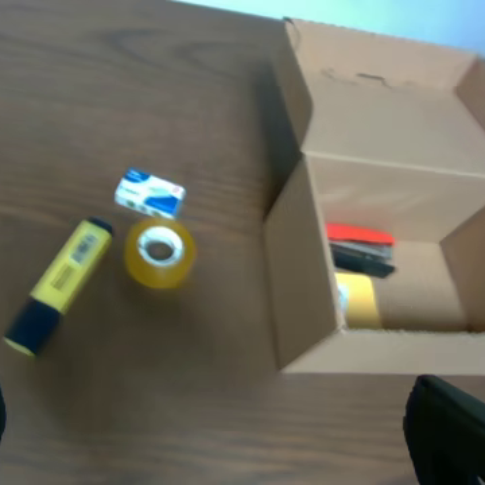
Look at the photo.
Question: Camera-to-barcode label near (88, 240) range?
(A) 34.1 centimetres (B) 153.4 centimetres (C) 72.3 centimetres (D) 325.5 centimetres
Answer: A

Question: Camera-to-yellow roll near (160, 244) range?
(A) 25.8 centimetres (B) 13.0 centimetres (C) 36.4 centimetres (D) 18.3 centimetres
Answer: C

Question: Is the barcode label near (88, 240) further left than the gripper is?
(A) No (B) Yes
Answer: B

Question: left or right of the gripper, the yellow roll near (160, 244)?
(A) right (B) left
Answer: B

